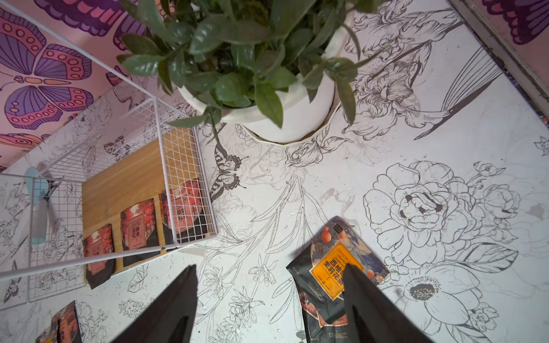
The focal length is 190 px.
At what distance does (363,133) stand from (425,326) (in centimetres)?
20.6

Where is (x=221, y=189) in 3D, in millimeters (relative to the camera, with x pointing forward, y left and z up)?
(307, 76, -31)

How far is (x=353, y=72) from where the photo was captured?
11.3cm

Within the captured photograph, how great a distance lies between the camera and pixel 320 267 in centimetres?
22.9

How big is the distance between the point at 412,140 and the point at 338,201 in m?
0.109

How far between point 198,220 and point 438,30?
0.397 metres

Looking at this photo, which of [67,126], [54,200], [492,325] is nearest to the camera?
[492,325]

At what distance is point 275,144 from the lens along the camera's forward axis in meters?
0.270

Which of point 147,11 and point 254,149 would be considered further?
point 254,149

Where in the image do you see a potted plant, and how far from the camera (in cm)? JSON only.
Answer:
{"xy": [255, 59], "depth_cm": 11.0}

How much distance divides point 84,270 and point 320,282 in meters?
0.432

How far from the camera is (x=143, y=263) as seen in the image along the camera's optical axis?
0.331m

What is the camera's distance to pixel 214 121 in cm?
13.3

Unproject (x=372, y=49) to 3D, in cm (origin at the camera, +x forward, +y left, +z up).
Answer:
(26.1, -13.9, 14.9)

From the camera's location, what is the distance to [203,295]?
0.948ft

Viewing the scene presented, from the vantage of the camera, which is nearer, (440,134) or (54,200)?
(440,134)

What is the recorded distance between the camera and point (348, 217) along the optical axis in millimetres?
240

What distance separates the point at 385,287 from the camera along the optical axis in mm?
217
